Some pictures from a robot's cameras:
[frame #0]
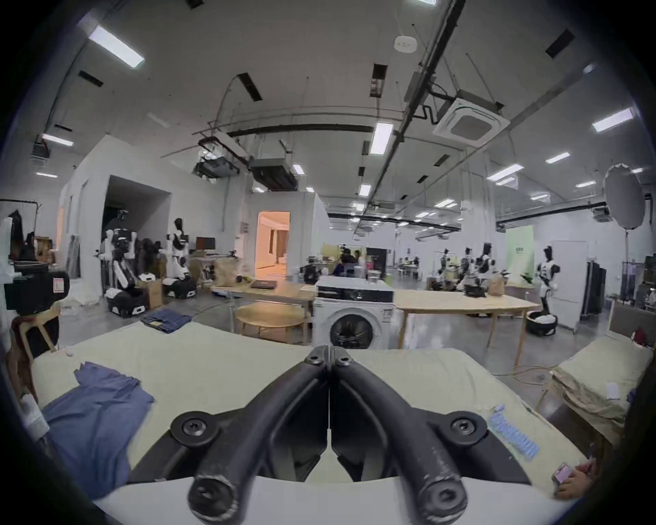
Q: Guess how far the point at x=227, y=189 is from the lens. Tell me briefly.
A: It's about 5.63 m away.
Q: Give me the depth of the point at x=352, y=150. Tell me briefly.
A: Its depth is about 6.86 m.
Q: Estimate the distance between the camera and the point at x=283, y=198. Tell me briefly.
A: I'd say 6.31 m.
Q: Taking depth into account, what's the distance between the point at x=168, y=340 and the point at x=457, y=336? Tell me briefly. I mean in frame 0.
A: The distance is about 3.35 m.
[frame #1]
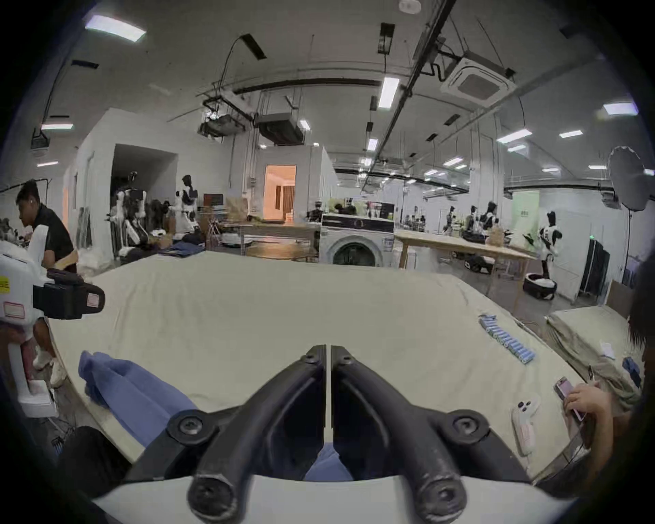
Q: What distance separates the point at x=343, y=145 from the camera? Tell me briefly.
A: 8.00 m, roughly.
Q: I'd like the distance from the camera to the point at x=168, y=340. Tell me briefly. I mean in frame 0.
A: It's roughly 0.72 m from the lens.
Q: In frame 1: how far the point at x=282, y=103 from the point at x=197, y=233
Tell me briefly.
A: Roughly 6.14 m in a straight line.
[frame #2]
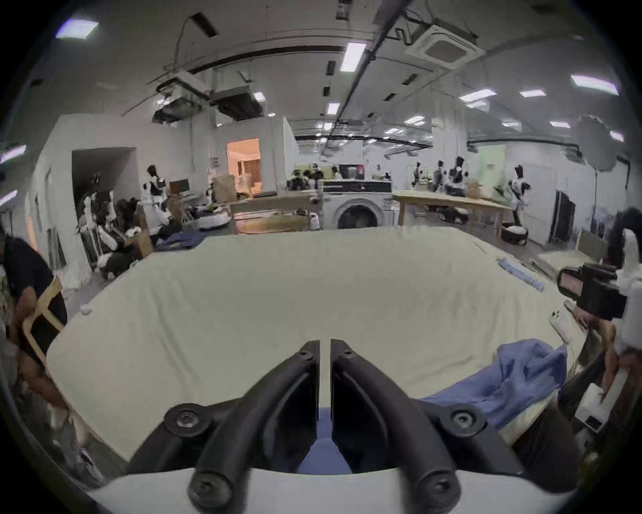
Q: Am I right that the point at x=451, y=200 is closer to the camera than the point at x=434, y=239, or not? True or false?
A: false
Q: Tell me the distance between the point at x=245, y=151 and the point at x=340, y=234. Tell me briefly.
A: approx 6.22 m
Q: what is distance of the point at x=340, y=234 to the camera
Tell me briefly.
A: Looks like 1.01 m.
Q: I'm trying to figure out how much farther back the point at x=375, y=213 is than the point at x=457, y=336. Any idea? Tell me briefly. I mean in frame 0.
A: Looks like 5.65 m.
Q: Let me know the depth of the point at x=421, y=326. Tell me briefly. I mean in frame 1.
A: Roughly 0.52 m from the viewpoint.
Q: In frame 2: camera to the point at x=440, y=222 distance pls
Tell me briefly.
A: About 3.85 m from the camera.
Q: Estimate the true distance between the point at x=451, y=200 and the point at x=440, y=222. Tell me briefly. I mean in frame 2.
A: roughly 2.88 m
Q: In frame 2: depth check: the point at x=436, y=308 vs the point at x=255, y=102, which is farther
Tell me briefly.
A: the point at x=255, y=102
